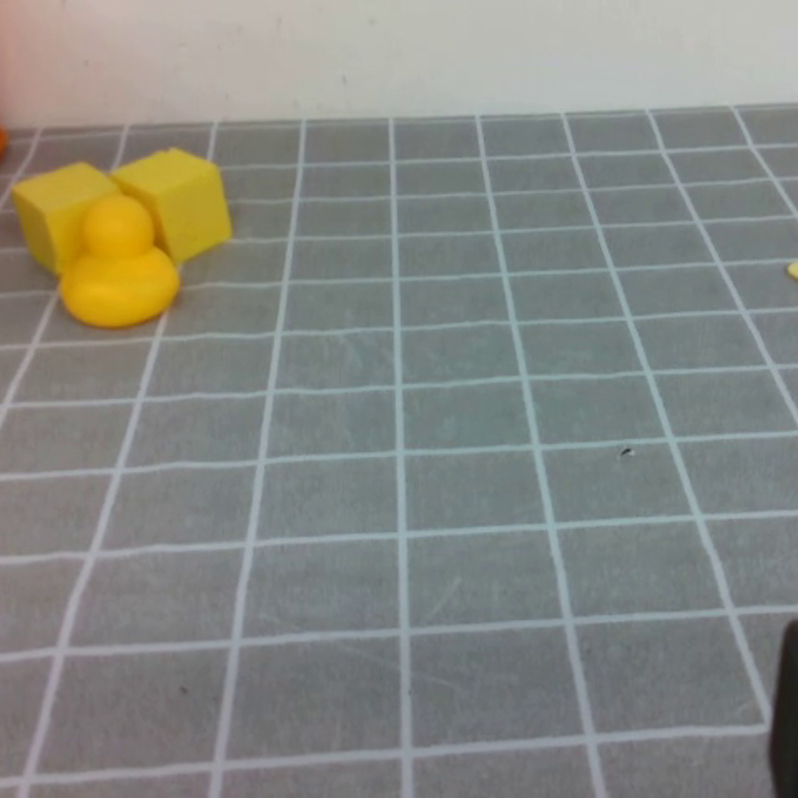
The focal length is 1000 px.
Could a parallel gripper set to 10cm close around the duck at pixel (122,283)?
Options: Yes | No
Yes
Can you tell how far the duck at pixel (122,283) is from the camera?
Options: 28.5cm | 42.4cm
42.4cm
